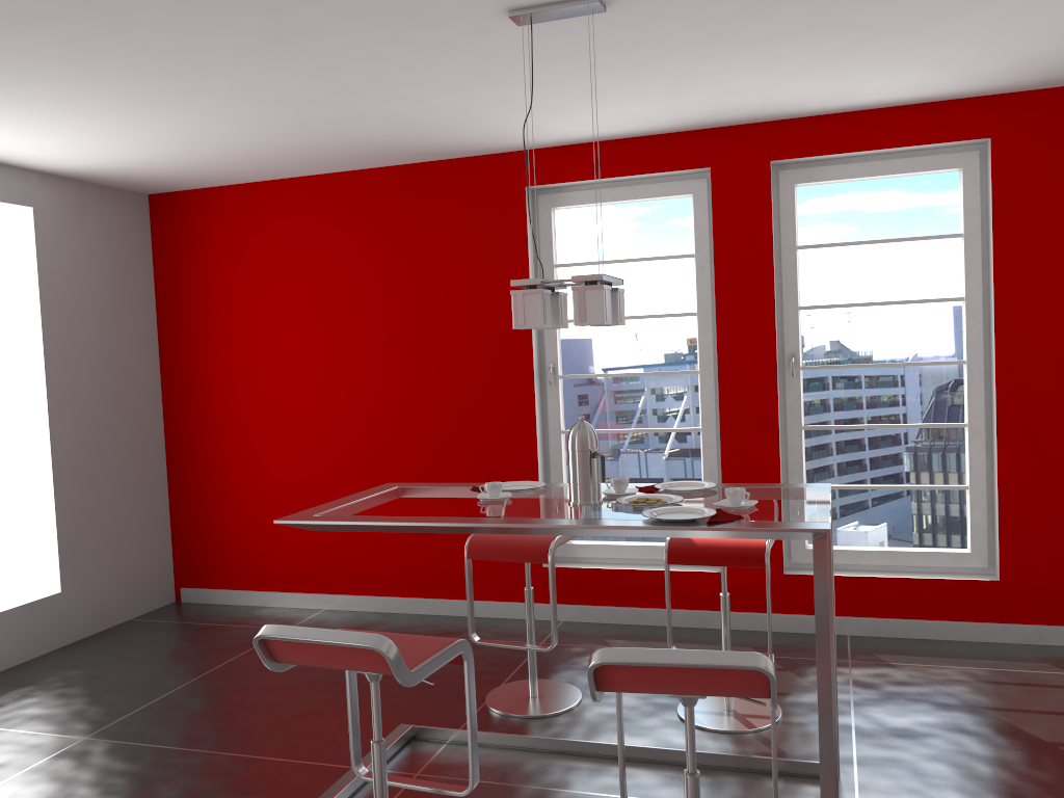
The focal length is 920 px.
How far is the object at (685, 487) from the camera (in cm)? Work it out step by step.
Edge pixels: (655, 486), (716, 486)
Actual size ≈ 20.9 cm
Size in pixels = 716 − 655 = 61 px
Distance from the camera = focal length × actual size ÷ size in pixels = 920 × 20.9 ÷ 61 = 315.2 cm
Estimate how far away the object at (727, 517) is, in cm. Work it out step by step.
Edge pixels: (707, 522), (743, 515)
Actual size ≈ 10.5 cm
Size in pixels = √((743 − 707)² + (522 − 515)²) = 37 px
Distance from the camera = focal length × actual size ÷ size in pixels = 920 × 10.5 ÷ 37 = 261.1 cm
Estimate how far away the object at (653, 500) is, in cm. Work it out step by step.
Edge pixels: (616, 499), (683, 499)
Actual size ≈ 21.2 cm
Size in pixels = 683 − 616 = 67 px
Distance from the camera = focal length × actual size ÷ size in pixels = 920 × 21.2 ÷ 67 = 291.1 cm
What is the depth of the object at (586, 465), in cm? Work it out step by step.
Edge pixels: (583, 415), (583, 504)
Actual size ≈ 29.1 cm
Size in pixels = 504 − 415 = 89 px
Distance from the camera = focal length × actual size ÷ size in pixels = 920 × 29.1 ÷ 89 = 300.8 cm
